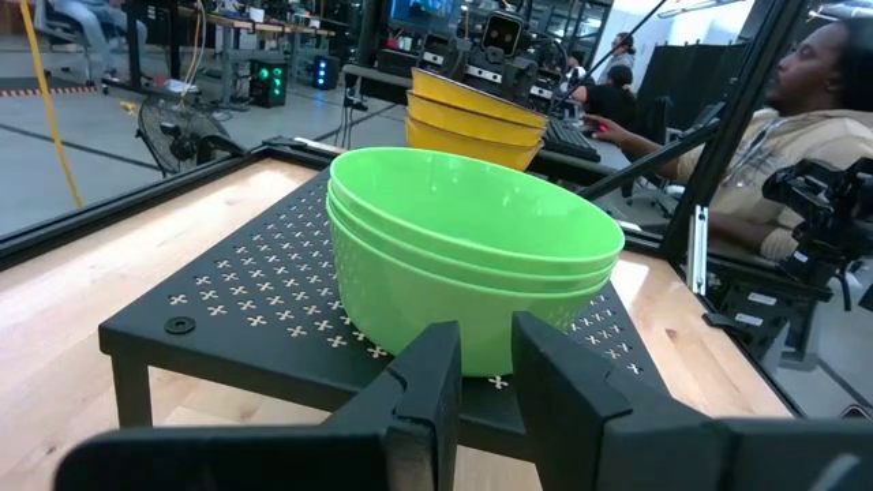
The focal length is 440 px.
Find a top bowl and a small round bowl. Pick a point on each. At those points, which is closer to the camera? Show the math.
Top bowl: at (434, 87), depth ≈ 33.9 cm
Small round bowl: at (398, 299), depth ≈ 14.9 cm
Depths: 14.9 < 33.9
Closer to the camera: small round bowl
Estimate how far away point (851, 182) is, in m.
0.676
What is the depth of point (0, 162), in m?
2.296
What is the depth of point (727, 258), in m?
0.774
